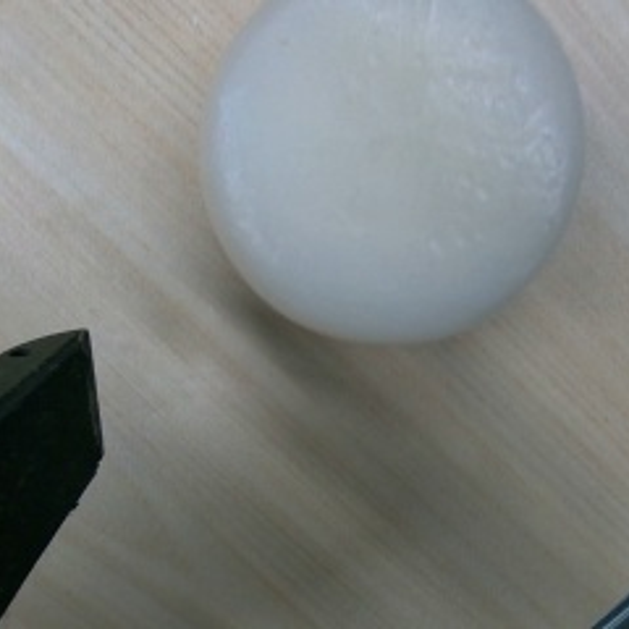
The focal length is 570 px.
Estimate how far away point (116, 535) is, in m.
0.145
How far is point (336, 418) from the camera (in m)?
0.140
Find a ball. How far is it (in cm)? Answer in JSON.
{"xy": [394, 163], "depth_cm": 9.1}
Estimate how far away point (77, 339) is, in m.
0.085
